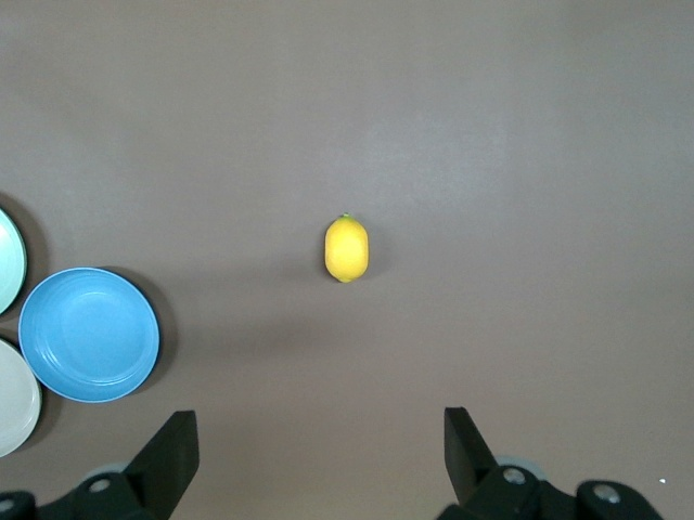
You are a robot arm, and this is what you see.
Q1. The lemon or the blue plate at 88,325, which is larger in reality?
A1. the blue plate

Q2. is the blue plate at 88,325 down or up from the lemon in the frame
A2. down

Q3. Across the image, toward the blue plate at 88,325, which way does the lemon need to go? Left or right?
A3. left

